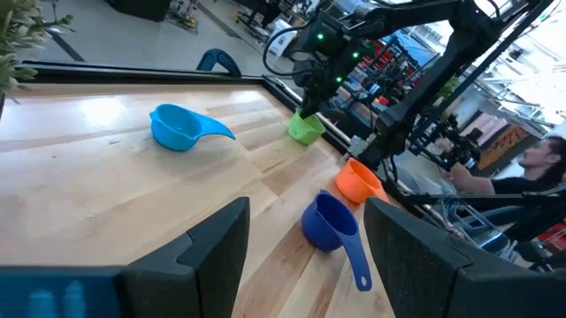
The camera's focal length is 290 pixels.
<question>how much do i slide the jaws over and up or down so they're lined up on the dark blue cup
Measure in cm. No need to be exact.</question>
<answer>Right: 5 cm / down: 16 cm.</answer>
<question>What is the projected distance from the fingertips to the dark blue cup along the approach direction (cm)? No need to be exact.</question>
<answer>22 cm.</answer>
